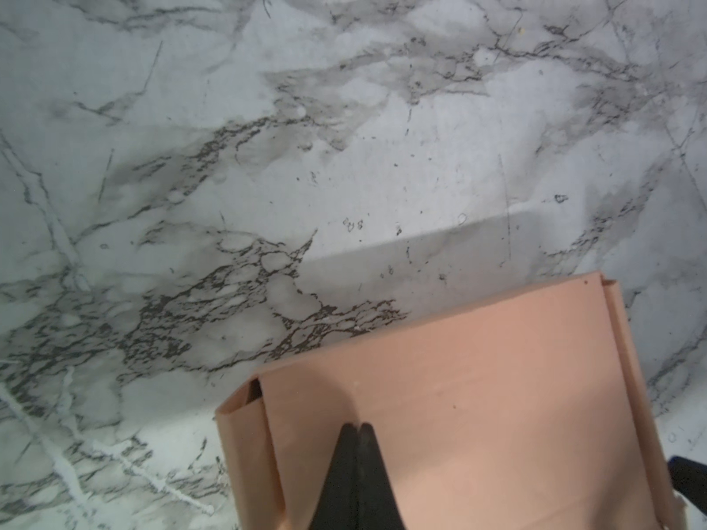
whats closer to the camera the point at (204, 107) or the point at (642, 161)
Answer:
the point at (204, 107)
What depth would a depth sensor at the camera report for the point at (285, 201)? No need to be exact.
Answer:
14 cm
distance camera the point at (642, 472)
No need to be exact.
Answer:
12 cm
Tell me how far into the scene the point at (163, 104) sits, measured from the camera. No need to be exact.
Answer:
13 cm
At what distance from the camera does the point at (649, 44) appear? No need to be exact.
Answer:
19 cm
